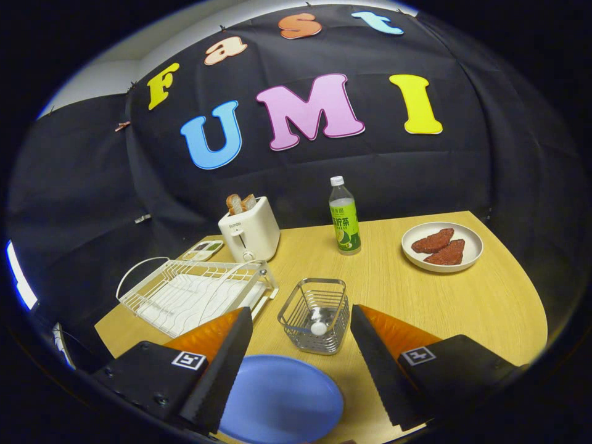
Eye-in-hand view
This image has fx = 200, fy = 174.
What's the z-distance of the spot at (205, 257) from the camera? A rough figure will do.
66 cm from the camera.

How far from the white dish rack at (193, 293) is the spot at (214, 348)? A rough figure will do.
~46 cm

How far does the spot at (179, 277) sit from the spot at (205, 257)? A rough figure will do.
13 cm or so.

